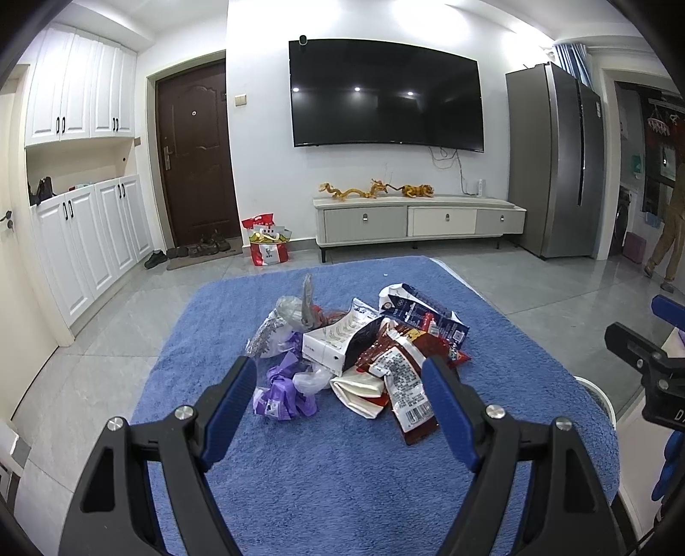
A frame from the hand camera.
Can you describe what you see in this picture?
A pile of crumpled wrappers and packaging sits on a blue fabric-covered surface in front of two black gripper arms, in a bright room with a wall-mounted TV, a low cabinet, a fridge and a brown door.
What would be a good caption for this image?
Robot grippers facing a heap of empty packaging on a blue cloth in a living room.
I'd like to know how much farther the dark television at column 385, row 92 is than the spot at pixel column 488, row 427 from where the camera is. Answer in metres. No need to be exact. Leave out the unit.
1.5
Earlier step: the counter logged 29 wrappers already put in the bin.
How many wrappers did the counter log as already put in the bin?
29 wrappers
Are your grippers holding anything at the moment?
No, the grippers in front appear empty, with the packaging pile lying between them.
Is the brown door at column 195, row 150 or is the low cabinet at column 418, row 220 the farther one from the camera?
brown door
